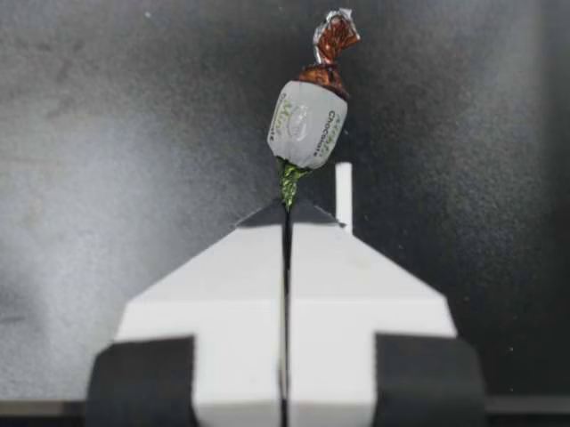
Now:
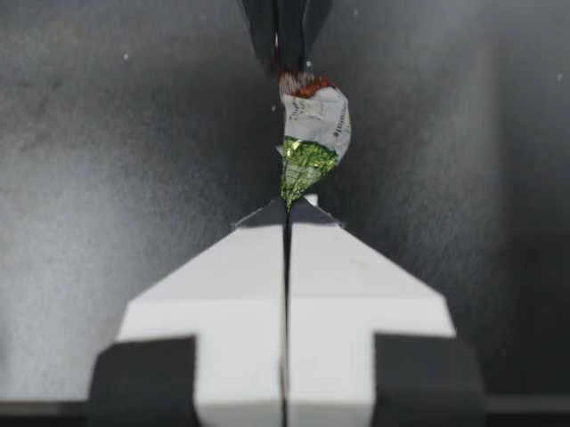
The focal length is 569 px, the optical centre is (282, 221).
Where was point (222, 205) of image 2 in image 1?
[253, 174]
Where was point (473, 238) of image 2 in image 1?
[516, 206]
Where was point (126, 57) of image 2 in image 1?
[148, 15]
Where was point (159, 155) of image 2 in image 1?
[187, 121]
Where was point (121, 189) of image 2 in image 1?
[149, 157]
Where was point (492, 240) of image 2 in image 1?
[535, 208]
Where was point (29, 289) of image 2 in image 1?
[63, 262]
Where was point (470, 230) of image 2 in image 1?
[513, 198]
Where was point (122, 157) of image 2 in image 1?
[149, 124]
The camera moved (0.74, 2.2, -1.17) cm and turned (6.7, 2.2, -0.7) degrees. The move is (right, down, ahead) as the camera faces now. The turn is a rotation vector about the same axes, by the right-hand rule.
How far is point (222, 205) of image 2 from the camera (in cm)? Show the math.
Same point in image 1: (253, 174)
Lens distortion: small
Without the rotation = (253, 174) rotated by (-6.7, -2.2, 0.7) degrees = (231, 240)
Shift in y = 240 − 205 = 35 px
Pixels from centre = 240 − 221 = 19 px
Depth = (focal length × move down − pixels from centre × move ahead) / shift = (569 × 2.2 − 19 × (-1.17)) / 35 = (1251.8 − (-22.23)) / 35 = 1274.03 / 35 = 36.4 cm
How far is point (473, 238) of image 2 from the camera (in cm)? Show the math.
Same point in image 1: (516, 206)
Lens distortion: small
Without the rotation = (516, 206) rotated by (-6.7, -2.2, 0.7) degrees = (491, 275)
Shift in y = 275 − 238 = 37 px
Pixels from centre = 275 − 221 = 54 px
Depth = (focal length × move down − pixels from centre × move ahead) / shift = (569 × 2.2 − 54 × (-1.17)) / 37 = (1251.8 − (-63.18)) / 37 = 1314.98 / 37 = 35.5 cm
